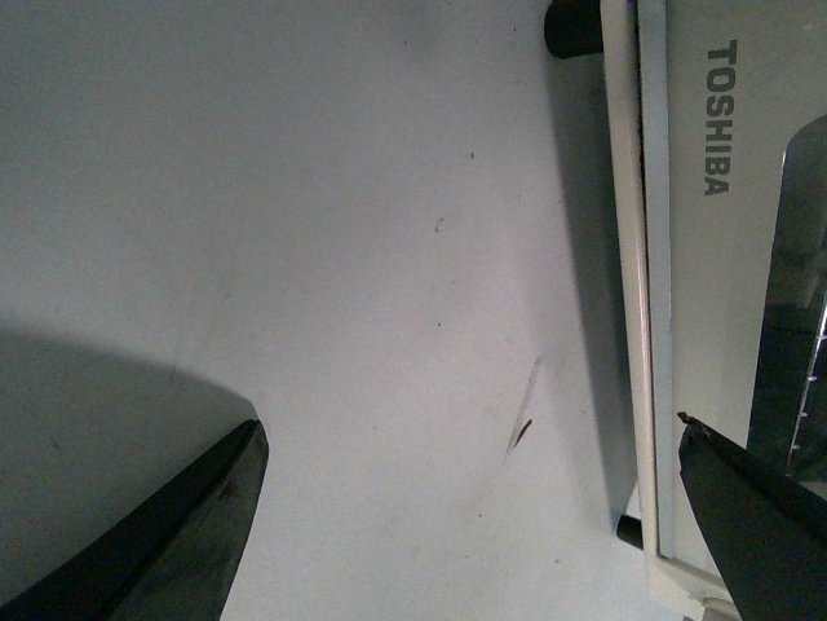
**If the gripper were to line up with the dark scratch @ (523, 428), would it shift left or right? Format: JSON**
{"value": "right"}

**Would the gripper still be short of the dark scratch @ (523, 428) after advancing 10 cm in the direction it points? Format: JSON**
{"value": false}

